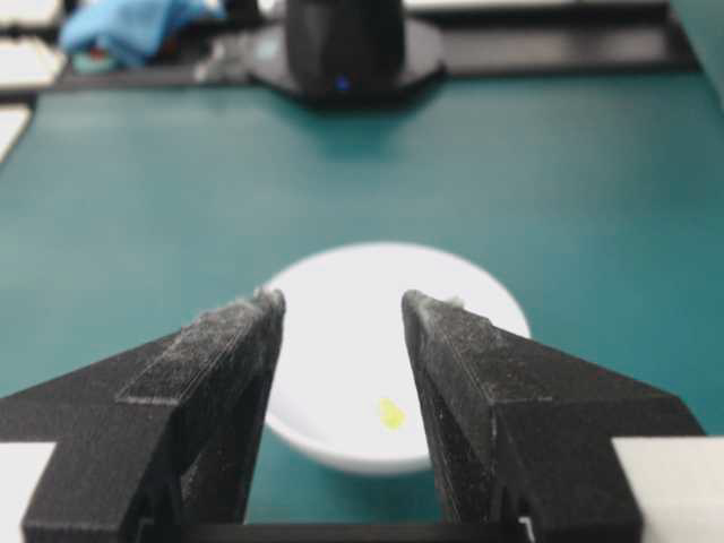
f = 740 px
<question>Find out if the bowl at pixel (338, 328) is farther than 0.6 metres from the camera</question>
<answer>Nope.</answer>
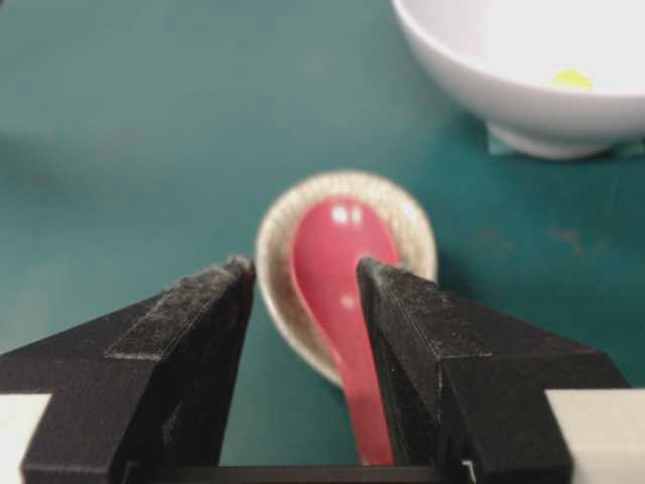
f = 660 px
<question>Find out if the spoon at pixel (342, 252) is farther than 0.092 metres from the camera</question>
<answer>Yep.</answer>
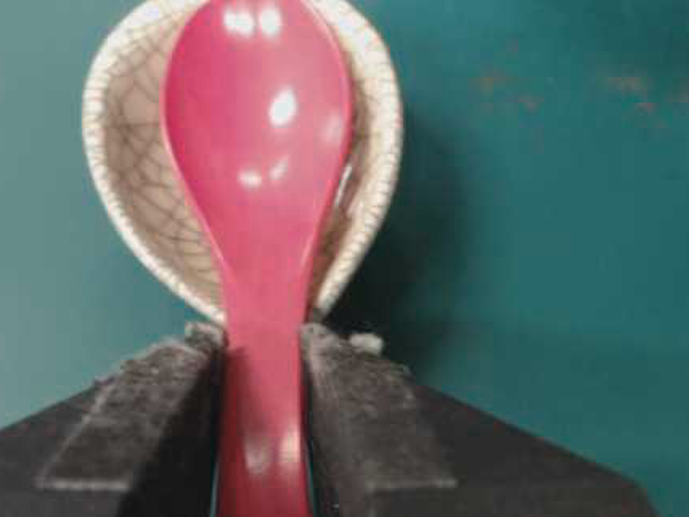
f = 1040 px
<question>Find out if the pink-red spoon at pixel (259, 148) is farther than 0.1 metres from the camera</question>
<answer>Yep.</answer>
